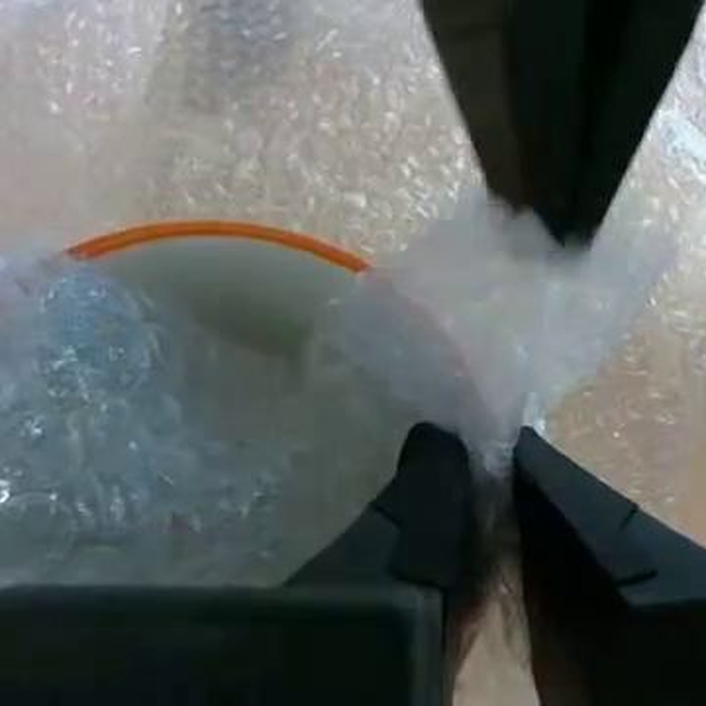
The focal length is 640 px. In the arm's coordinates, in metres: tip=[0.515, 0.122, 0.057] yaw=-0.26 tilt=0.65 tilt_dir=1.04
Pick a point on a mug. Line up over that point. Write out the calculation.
Mug: at (185, 373)
Spot straight below the gripper: (440, 483)
Error right in the image ≈ -0.062 m
Error up in the image ≈ 0.025 m
Image right, in the arm's axes = (cos(yaw), sin(yaw)) = (cos(-0.26), sin(-0.26)) = (0.966, -0.257)
Image up, in the arm's axes = (-sin(yaw), cos(yaw)) = (0.257, 0.966)
Move = error right × image right + error up × image up = -0.062 × (0.966, -0.257) + 0.025 × (0.257, 0.966) = (-0.053, 0.040) m
New position = tip + move = (0.515, 0.122) + (-0.053, 0.040) = (0.462, 0.162) m
Length of the move = √((-0.053)² + 0.040²) = 0.066 m
Lined up already (within 0.02 m)? 0.066 ≥ 0.02, so no
